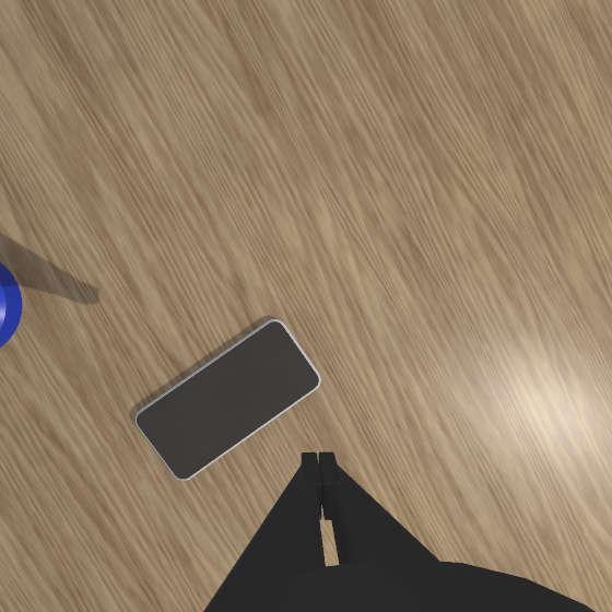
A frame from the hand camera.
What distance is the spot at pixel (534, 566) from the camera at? The depth of the spot at pixel (534, 566) is 12.7 in.
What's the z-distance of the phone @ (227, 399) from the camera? The phone @ (227, 399) lies at roughly 11.5 in from the camera.
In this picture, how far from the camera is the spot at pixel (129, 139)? The camera is separated from the spot at pixel (129, 139) by 11.4 in.
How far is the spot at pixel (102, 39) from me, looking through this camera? The image puts the spot at pixel (102, 39) at a depth of 11.2 in.
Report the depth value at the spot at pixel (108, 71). The image puts the spot at pixel (108, 71) at a depth of 11.3 in.
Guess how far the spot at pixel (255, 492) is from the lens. Seen from the camera, the spot at pixel (255, 492) lies at a depth of 11.9 in.
